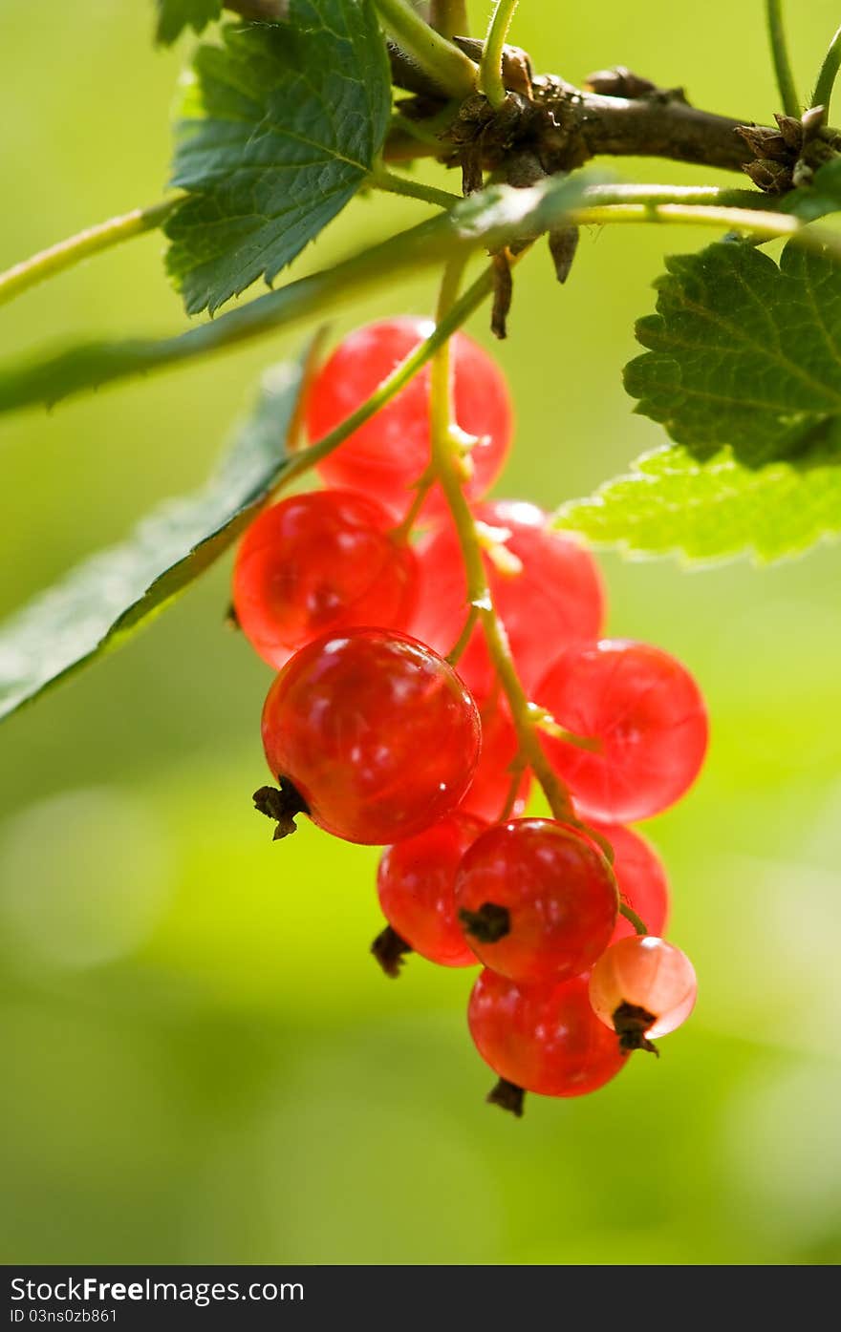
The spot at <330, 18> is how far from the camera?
0.092 m.
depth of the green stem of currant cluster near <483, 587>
0.095 m.
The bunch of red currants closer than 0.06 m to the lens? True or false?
False.
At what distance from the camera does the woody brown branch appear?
0.094 m.
